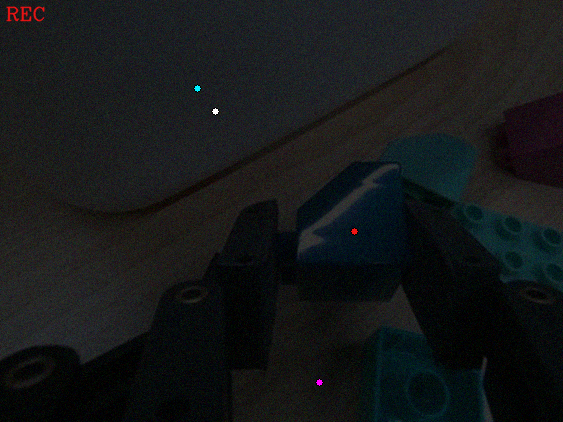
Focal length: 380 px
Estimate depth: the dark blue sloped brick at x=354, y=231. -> About 9.5 cm from the camera.
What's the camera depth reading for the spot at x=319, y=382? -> Roughly 12.5 cm.
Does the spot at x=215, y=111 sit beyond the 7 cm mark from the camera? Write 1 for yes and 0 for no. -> 1
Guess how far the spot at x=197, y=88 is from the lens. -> It's roughly 11.1 cm from the lens.
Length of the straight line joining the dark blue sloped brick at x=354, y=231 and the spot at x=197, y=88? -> Estimated: 6.1 cm.
